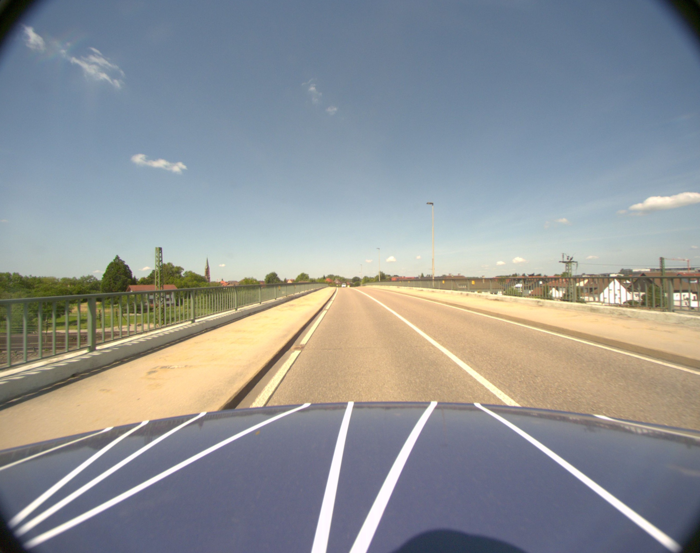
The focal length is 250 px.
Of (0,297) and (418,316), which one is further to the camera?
(0,297)

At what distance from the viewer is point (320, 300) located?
1785 centimetres

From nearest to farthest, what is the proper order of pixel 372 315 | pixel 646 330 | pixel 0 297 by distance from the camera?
pixel 646 330 → pixel 372 315 → pixel 0 297

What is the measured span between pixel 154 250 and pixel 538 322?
2863 cm

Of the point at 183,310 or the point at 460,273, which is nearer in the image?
the point at 183,310

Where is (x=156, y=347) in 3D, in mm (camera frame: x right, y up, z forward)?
(-3939, -1370, 4964)

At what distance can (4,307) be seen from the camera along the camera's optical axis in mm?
50726

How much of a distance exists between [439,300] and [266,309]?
9.76 metres

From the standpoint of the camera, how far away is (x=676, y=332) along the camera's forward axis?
5.64m

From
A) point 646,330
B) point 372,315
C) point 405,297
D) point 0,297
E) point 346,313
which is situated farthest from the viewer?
point 0,297

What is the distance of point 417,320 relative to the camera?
895 cm

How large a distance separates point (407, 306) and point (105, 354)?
1210 cm

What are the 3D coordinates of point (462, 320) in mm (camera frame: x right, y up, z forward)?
(3981, -1473, 8804)

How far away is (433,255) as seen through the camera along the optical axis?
76.3 feet

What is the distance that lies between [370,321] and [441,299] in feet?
26.1

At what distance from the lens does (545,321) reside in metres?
7.22

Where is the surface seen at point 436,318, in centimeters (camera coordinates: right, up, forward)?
(320, -148, 925)

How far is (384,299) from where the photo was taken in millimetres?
18188

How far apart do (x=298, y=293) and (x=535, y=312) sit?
53.8ft

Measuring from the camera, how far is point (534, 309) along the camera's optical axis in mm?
9870

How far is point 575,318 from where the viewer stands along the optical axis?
7775 mm

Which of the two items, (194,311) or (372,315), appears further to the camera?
(372,315)

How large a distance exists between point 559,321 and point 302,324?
7.85 metres
